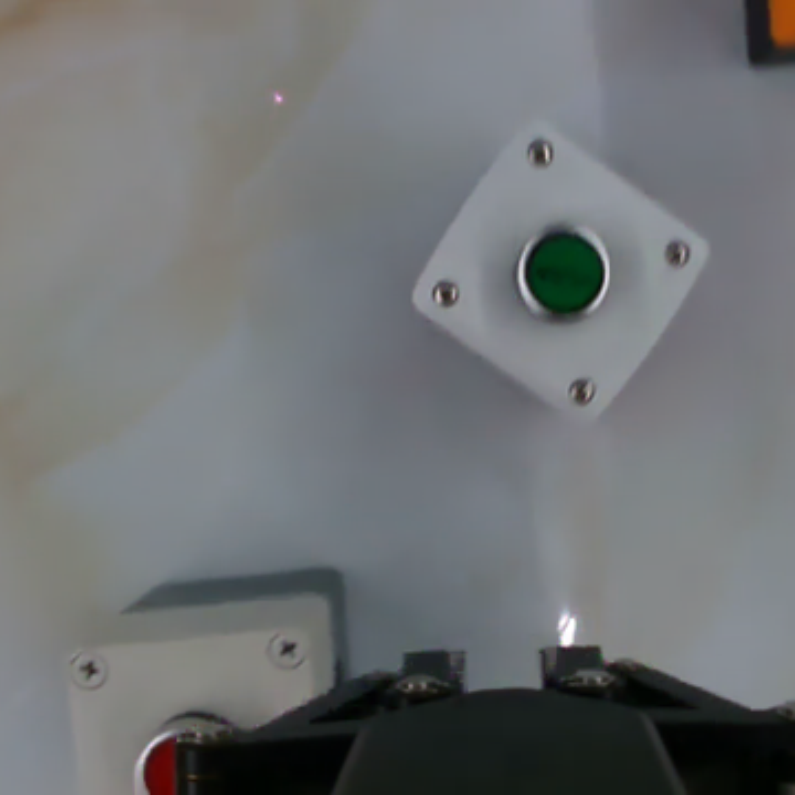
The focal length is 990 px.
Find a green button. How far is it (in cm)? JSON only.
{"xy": [564, 261], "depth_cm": 30.2}
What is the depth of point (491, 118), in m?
0.381
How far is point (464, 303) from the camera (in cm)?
31.3
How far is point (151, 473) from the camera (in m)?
0.386
